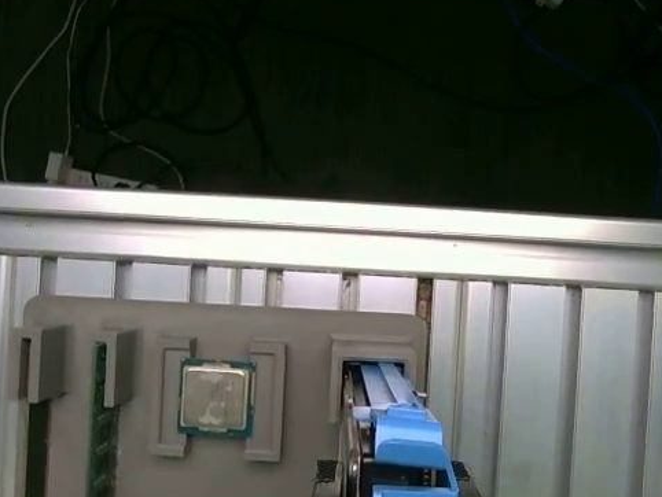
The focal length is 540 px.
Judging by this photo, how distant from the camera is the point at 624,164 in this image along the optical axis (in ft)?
3.650

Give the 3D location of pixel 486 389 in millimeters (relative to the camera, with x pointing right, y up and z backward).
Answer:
(83, -75, -282)

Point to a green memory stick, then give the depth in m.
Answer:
(98, 448), 0.259 m

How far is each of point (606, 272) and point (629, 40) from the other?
3.488ft

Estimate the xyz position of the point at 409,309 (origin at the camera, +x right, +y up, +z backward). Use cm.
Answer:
(4.2, -3.2, -28.5)

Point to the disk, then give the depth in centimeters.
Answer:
(398, 482), 12.7 centimeters

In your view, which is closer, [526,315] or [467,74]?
[526,315]

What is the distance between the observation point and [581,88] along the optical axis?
1119 mm

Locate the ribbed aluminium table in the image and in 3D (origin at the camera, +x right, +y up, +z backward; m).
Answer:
[613, 391], at (0.152, -0.077, -0.278)

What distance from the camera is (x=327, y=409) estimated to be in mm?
274

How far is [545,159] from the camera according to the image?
3.672 ft

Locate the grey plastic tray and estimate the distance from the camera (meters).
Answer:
(297, 337), 0.278 meters

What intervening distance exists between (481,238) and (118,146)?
41.06 inches

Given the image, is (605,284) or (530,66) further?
(530,66)

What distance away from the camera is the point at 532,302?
283mm

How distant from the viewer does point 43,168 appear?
1173 mm

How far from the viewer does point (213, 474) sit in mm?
275

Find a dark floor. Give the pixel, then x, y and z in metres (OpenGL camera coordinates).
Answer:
[339,76], at (0.020, 0.356, -1.142)

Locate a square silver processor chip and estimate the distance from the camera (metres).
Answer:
(217, 397), 0.266 metres

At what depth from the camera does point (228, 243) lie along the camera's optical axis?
292 millimetres

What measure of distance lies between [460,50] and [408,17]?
0.128 m

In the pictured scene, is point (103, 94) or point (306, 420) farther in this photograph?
point (103, 94)

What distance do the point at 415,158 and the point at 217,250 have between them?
89.0 centimetres
